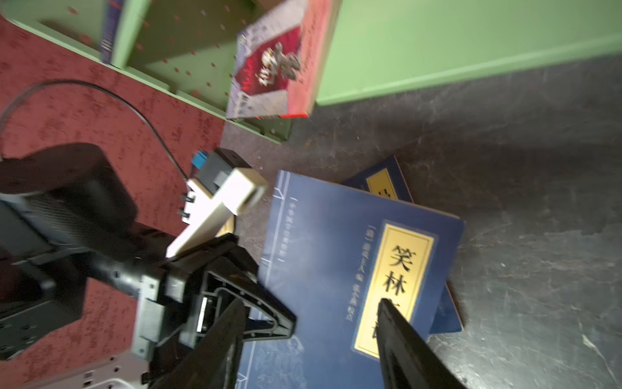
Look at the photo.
Reading the scene right to left like a line of text, which comes first, the label at x=405, y=249 or the close book at x=283, y=43?
A. the label
B. the close book
=> A
In a swap of the label at x=405, y=249 and the close book at x=283, y=43, is the label at x=405, y=249's trip across the image toward the left or right?
A. right
B. left
=> B
With y pointing up, when moving the mouse from the blue book at x=355, y=247 to the close book at x=283, y=43, is the vertical offset positive or negative?
A. positive
B. negative
=> A
Would it be a mistake to say the close book at x=283, y=43 is farther from the camera than the blue book at x=355, y=247?
A. no
B. yes
=> A
If rows were numbered upward starting from the bottom edge, which of the close book at x=283, y=43 or the label at x=405, y=249 would be in a lower-numbered row?
A. the close book
B. the label
=> B
